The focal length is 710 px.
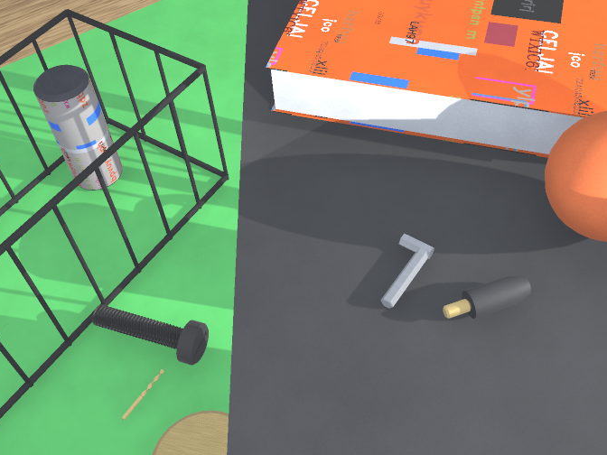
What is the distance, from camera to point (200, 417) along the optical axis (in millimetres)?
571

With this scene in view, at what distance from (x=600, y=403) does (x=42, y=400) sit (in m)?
0.500

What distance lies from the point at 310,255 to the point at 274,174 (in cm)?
5.4

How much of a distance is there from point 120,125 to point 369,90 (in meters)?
0.538

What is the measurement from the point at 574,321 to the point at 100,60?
30.37 inches

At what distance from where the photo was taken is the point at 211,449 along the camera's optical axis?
1.817ft

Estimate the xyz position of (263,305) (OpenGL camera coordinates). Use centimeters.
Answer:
(-1.7, -3.4, -30.8)

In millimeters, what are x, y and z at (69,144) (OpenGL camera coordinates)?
(-235, 83, -721)

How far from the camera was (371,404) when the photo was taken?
0.277m

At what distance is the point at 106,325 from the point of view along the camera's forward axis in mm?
645

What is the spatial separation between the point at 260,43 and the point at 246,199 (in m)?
0.122

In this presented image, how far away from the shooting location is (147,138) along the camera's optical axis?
0.816 meters

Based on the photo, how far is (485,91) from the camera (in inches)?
13.42

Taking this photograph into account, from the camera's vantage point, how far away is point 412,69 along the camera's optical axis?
35.4 centimetres

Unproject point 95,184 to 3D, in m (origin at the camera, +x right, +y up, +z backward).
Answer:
(-0.222, 0.046, -0.767)

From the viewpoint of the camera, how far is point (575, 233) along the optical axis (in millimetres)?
322

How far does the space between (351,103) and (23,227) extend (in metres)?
0.307

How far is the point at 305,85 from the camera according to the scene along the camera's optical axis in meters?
0.365
